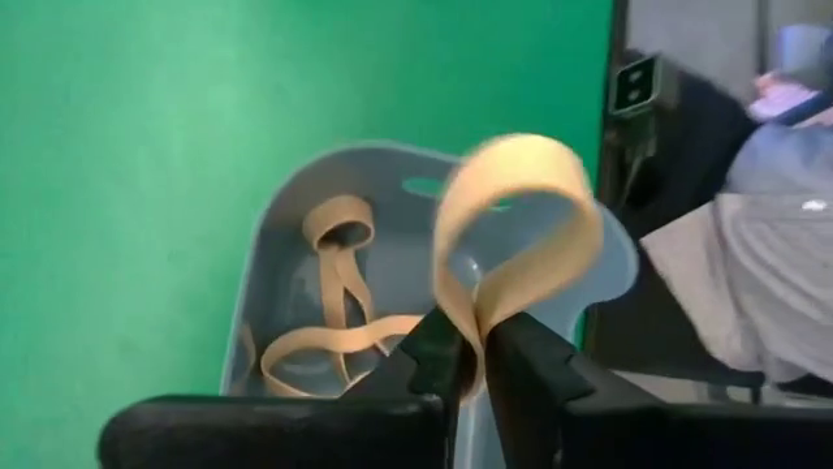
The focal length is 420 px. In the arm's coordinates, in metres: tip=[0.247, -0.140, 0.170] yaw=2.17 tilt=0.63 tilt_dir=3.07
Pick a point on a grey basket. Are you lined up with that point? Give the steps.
Grey basket: pixel (395, 254)
Spot straight below the gripper: (324, 303)
Error right in the picture ≈ 0.044 m
Error up in the picture ≈ 0.031 m
Picture right, in the arm's axes = (cos(yaw), sin(yaw)) = (cos(2.17), sin(2.17)) = (-0.564, 0.826)
Picture up, in the arm's axes = (-sin(yaw), cos(yaw)) = (-0.826, -0.564)
Move = error right × picture right + error up × picture up = 0.044 × (-0.564, 0.826) + 0.031 × (-0.826, -0.564) = (-0.050, 0.019) m
Target = tip + move = (0.247, -0.140) + (-0.050, 0.019) = (0.197, -0.121) m
Length of the move = √((-0.050)² + 0.019²) = 0.053 m
Lined up (within 0.02 m)? 0.053 ≥ 0.02, so no
